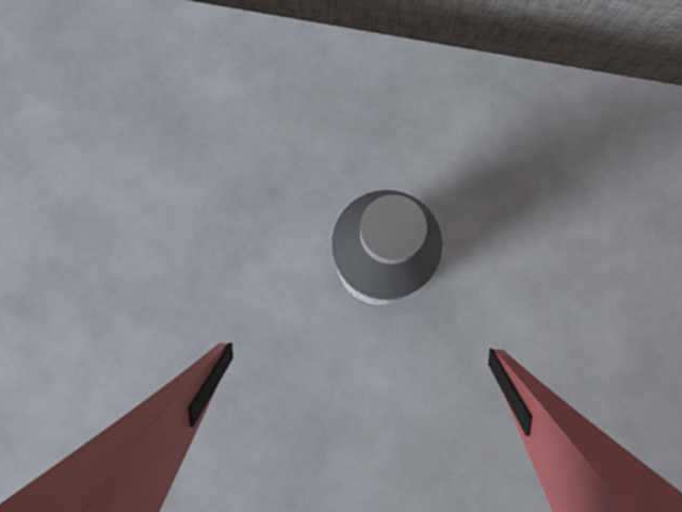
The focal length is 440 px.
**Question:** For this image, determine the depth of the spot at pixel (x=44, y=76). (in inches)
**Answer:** 14.3 inches

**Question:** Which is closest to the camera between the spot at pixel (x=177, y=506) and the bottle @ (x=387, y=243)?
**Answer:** The bottle @ (x=387, y=243)

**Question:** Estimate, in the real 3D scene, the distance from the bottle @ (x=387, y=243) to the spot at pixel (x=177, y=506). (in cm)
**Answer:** 25.2 centimeters

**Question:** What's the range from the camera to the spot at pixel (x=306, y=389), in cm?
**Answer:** 31.9 centimeters

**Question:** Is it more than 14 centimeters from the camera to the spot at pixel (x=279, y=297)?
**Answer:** Yes

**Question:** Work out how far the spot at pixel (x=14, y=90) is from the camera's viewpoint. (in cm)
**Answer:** 36.2 centimeters

